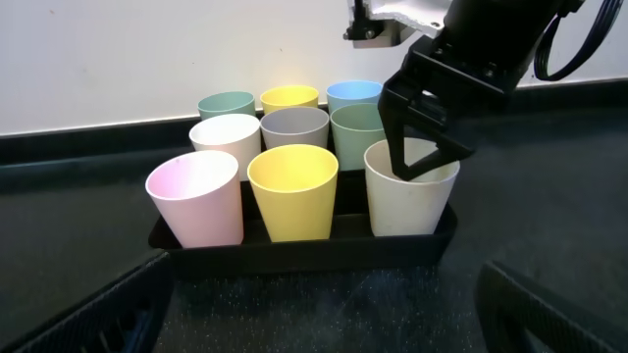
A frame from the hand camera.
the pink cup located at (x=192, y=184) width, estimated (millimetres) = 66
